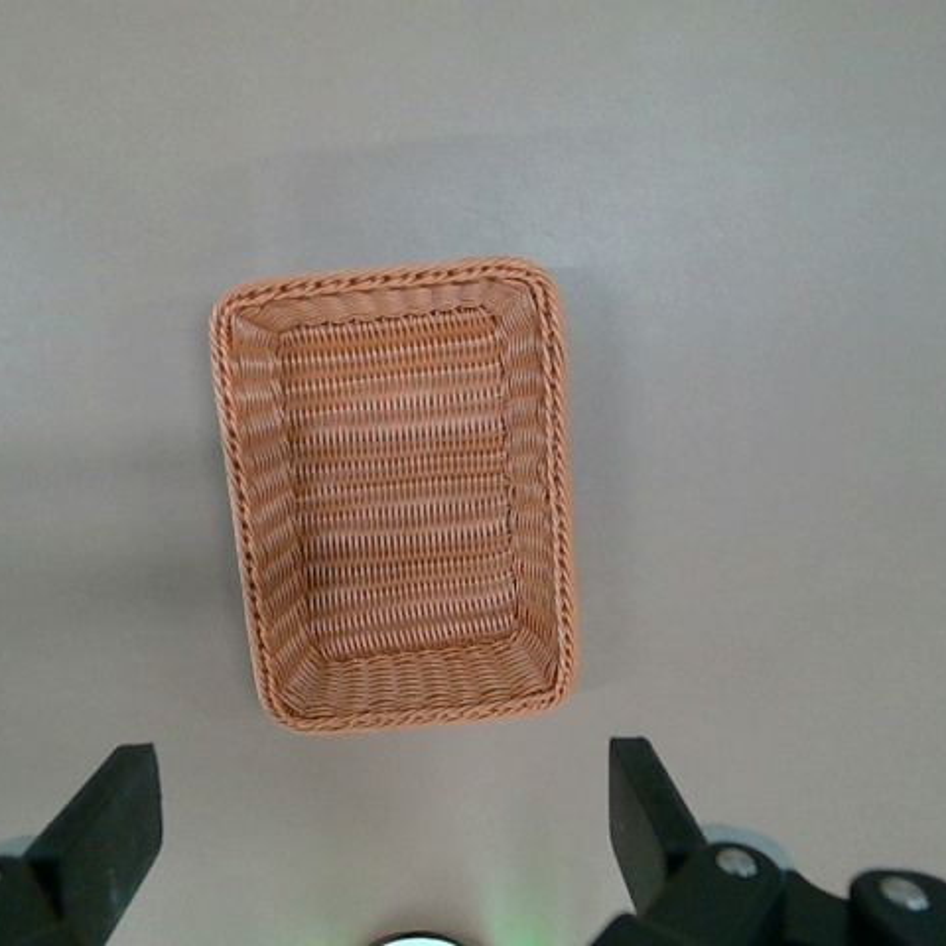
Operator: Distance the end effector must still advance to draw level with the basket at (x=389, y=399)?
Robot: 43.8 cm.
